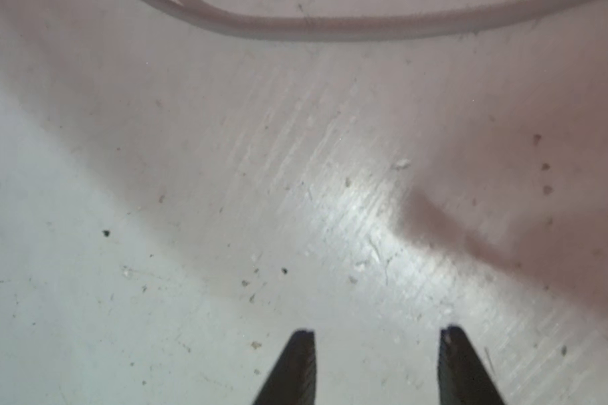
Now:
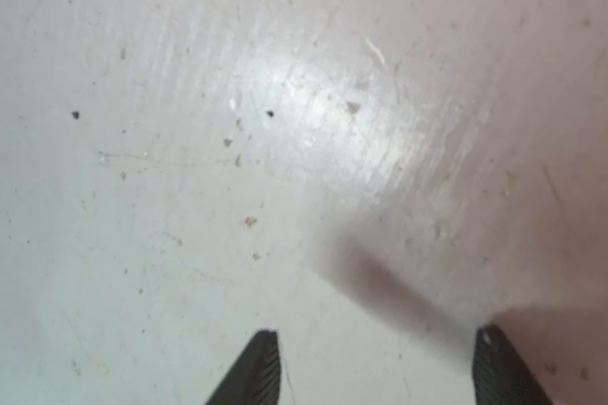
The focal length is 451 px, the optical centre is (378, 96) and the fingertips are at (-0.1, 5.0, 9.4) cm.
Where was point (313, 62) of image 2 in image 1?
[324, 243]
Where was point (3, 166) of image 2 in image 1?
[20, 257]
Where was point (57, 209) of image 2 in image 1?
[72, 302]
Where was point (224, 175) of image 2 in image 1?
[238, 306]
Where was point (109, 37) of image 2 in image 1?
[150, 183]
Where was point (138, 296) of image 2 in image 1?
[141, 386]
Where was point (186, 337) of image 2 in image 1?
out of view
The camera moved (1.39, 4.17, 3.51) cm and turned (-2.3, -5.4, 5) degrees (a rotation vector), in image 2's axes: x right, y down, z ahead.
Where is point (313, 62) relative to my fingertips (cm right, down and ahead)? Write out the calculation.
In image 1: (324, 243)
Lens distortion: small, but non-square pixels can throw off triangulation
Depth ≈ 9.6 cm
Right of the camera = (x - centre x) * depth / focal length = (313 - 378) * 9.6 / 451 = -1.4 cm
Down from the camera = (y - centre y) * depth / focal length = (62 - 96) * 9.6 / 451 = -0.7 cm
Offset = (right, down, depth) - fingertips = (-1.4, -0.7, 9.6) - (-0.1, 5.0, 9.4) = (-1.3, -5.7, 0.2) cm
Between the fingers? no
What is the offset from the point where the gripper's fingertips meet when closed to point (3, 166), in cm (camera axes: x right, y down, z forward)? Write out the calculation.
In image 1: (20, 257)
Lens distortion: small
Without the rotation = (20, 257) rotated by (2.3, 5.4, -5) degrees = (102, 254)
Disparity in x = 102 - 3 = 99 px
Pixels from centre = 102 - 378 = -276 px
Depth = (focal length * move right - pixels from centre * move ahead) / disparity = (451 * 1.39 - (-276) * 3.51) / 99 = (626.89 - (-968.76)) / 99 = 1595.65 / 99 = 16.1 cm
Right of the camera ≈ -13.4 cm
Down from the camera ≈ 2.3 cm
Offset = (right, down, depth) - fingertips = (-13.4, 2.3, 16.1) - (-0.1, 5.0, 9.4) = (-13.3, -2.7, 6.7) cm
Between the fingers? no
